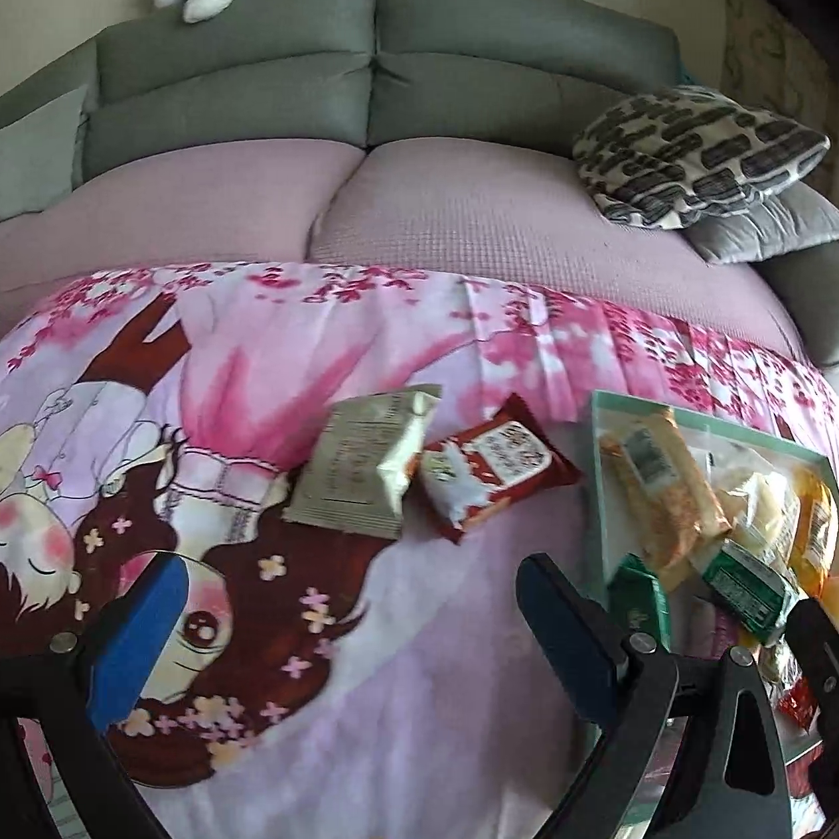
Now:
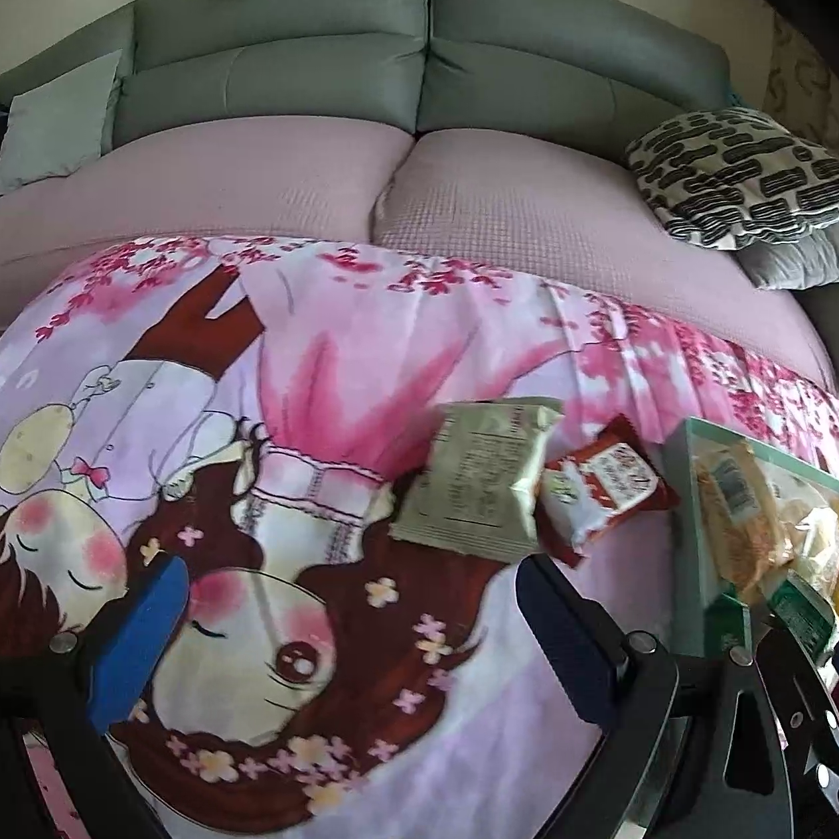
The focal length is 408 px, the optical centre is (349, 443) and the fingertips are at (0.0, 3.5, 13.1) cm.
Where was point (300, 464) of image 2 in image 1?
[211, 460]
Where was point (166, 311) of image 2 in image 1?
[113, 338]
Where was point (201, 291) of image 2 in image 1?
[142, 318]
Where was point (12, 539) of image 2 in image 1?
out of view
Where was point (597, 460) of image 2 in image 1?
[482, 440]
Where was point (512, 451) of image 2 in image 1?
[386, 435]
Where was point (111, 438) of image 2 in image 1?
[63, 448]
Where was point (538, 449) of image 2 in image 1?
[412, 431]
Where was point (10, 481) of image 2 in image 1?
out of view
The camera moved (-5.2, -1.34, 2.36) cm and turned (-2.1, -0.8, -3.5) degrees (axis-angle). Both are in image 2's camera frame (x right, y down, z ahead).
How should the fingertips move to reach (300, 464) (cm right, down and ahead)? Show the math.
Match in image 1: (211, 460)
Lens distortion: too large to triangulate
Depth ≈ 20.1 cm
Right of the camera = (x - centre x) · depth / focal length = (300 - 349) · 20.1 / 408 = -2.4 cm
Down from the camera = (y - centre y) · depth / focal length = (464 - 443) · 20.1 / 408 = 1.0 cm
From the fingertips = (right, down, depth) - fingertips = (-2.4, 1.0, 20.1) - (0.0, 3.5, 13.1) = (-2.4, -2.5, 7.0) cm
Would closing now pinch that exact spot? no
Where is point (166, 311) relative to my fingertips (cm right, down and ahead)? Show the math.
Match in image 1: (113, 338)
Lens distortion: too large to triangulate
Depth ≈ 25.9 cm
Right of the camera ≈ -13.0 cm
Down from the camera ≈ -9.3 cm
From the fingertips = (right, down, depth) - fingertips = (-13.0, -9.3, 25.9) - (0.0, 3.5, 13.1) = (-13.0, -12.8, 12.8) cm
Would closing now pinch that exact spot? no
